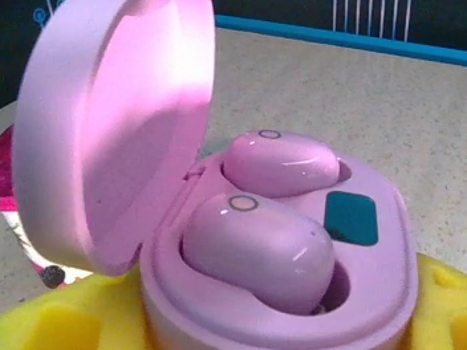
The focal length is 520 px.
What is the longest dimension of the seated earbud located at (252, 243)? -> 20 mm.
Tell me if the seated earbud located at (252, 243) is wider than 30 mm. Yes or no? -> No.
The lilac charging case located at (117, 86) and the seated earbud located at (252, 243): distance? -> 33 mm.
